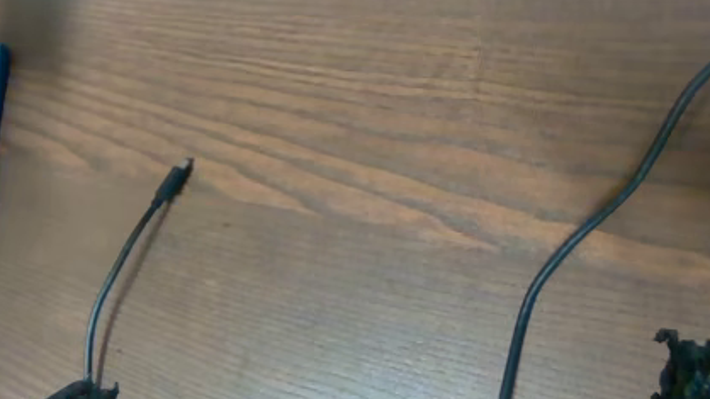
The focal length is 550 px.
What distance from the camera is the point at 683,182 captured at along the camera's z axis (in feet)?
0.825

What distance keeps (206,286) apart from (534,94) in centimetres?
21.5

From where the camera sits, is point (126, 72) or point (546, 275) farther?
point (126, 72)

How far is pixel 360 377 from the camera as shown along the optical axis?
283mm

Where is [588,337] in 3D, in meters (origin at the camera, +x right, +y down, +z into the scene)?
(0.108, 0.063, 0.250)

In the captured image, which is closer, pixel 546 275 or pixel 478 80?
pixel 546 275

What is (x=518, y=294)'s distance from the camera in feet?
0.870

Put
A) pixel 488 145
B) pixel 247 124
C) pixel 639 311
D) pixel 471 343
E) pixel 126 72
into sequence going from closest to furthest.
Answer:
pixel 639 311, pixel 471 343, pixel 488 145, pixel 247 124, pixel 126 72

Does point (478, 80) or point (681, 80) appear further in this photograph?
point (478, 80)

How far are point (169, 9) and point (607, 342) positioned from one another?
0.351 m

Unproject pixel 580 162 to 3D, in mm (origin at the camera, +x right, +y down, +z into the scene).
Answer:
(111, -18, 270)

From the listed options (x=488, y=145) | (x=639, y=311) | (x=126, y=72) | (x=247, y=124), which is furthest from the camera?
(x=126, y=72)

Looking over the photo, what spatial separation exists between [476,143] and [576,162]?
51mm

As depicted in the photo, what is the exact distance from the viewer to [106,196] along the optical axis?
37.5 cm

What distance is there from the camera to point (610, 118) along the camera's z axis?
27.0 cm

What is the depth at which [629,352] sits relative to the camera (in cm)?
24.2

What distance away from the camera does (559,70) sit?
28.5 cm

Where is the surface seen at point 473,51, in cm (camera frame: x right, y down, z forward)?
(6.5, -8.1, 30.4)

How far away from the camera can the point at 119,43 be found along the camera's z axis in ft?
1.330

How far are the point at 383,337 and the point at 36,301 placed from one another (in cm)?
24.9

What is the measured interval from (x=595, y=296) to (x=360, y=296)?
0.380 feet

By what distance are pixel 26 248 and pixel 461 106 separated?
12.44 inches

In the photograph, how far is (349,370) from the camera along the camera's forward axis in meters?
0.286
